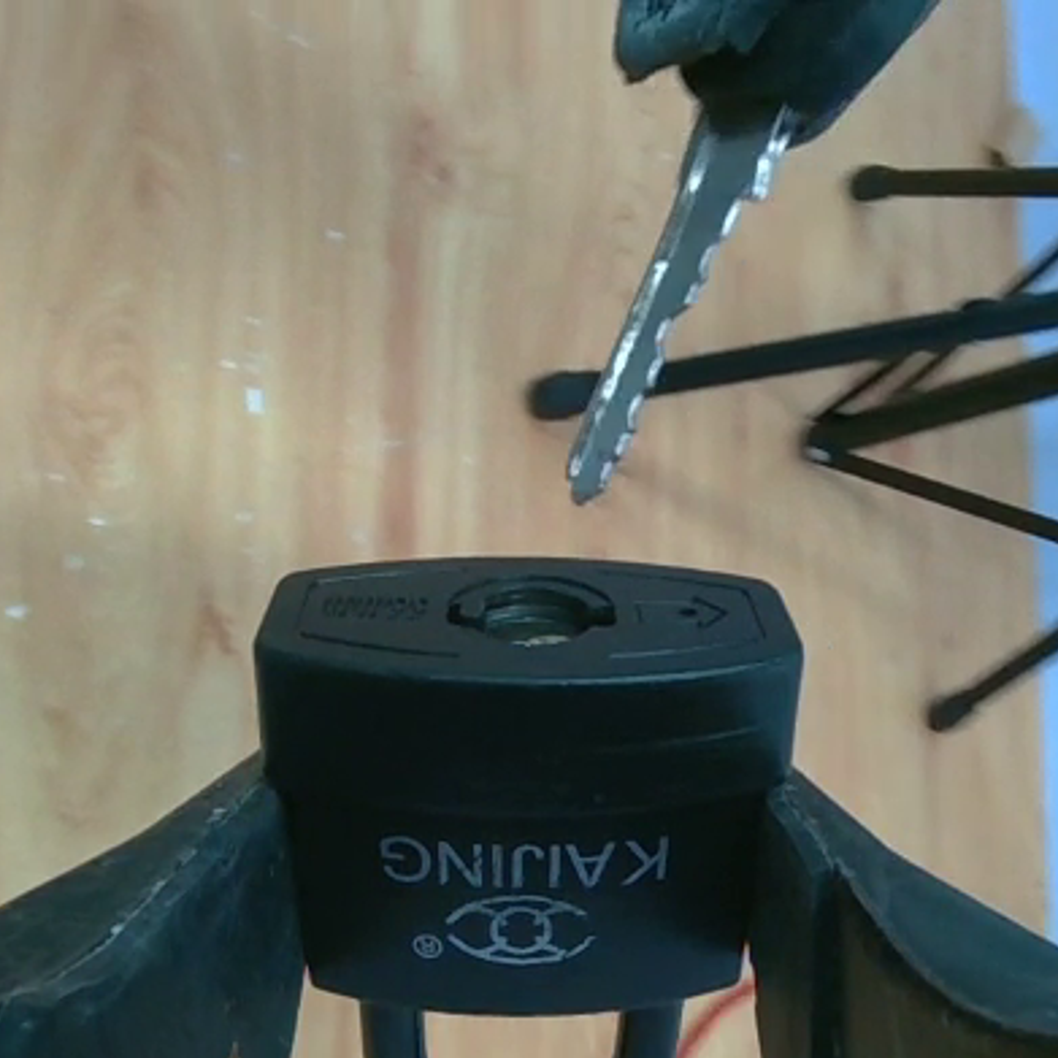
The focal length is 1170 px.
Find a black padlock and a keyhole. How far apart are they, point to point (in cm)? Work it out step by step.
Black padlock: at (523, 783), depth ≈ 11.7 cm
Keyhole: at (537, 615), depth ≈ 12.6 cm
Difference across the image ≈ 1.7 cm
Depth difference = 12.6 - 11.7 = 0.9 cm
Straight-line distance = √(difference across the image² + depth difference²) = √(1.7² + 0.9²) = 1.9 cm
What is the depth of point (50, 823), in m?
0.32
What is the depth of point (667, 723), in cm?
11.6
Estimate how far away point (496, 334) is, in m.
0.44
